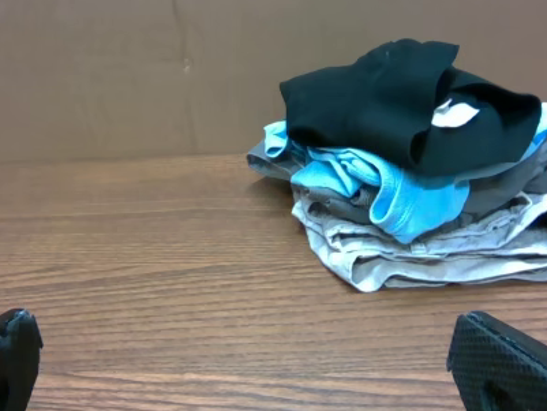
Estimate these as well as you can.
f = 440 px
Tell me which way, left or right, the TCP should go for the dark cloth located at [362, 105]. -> Right
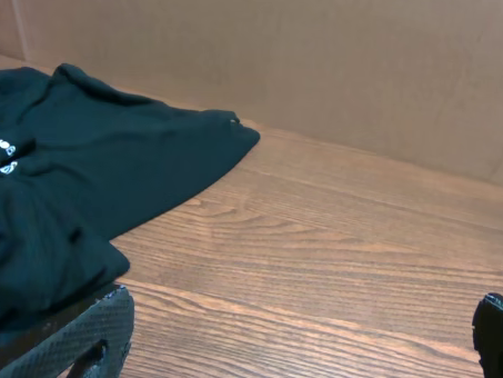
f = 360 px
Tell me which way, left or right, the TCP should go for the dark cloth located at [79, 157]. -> Left
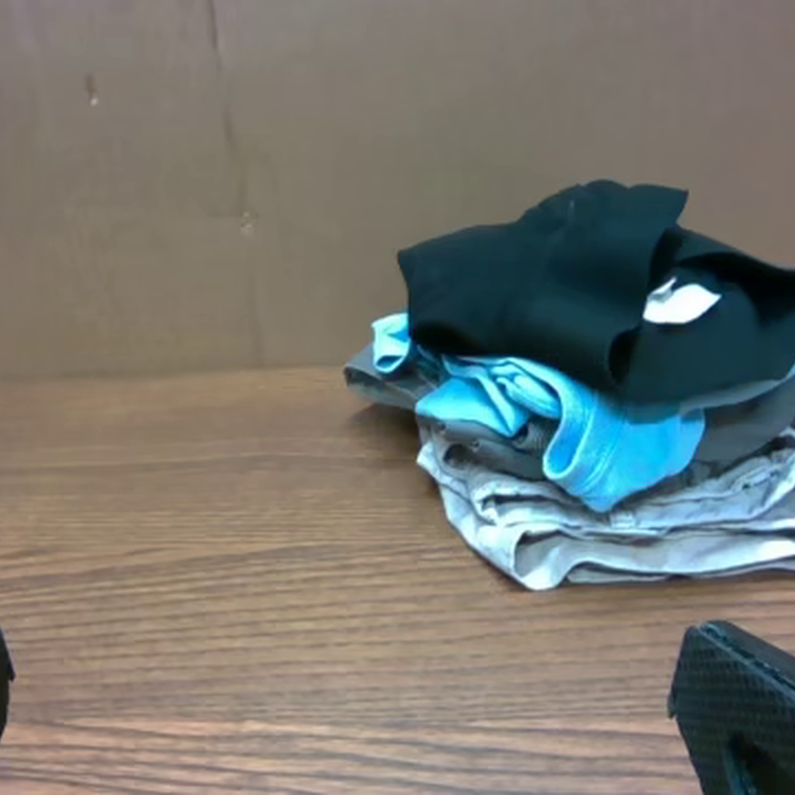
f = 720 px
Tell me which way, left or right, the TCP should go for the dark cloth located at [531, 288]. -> Right
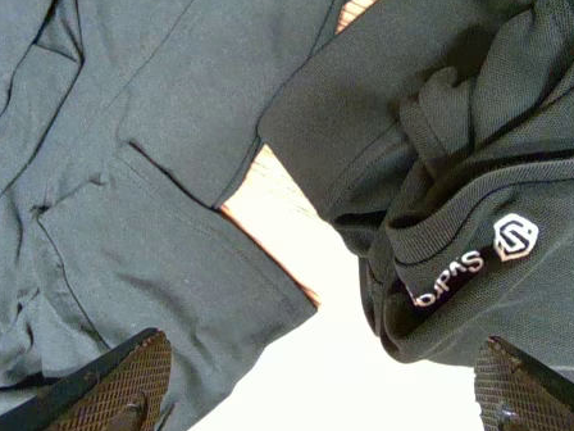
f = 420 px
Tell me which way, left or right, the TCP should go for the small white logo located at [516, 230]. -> Right
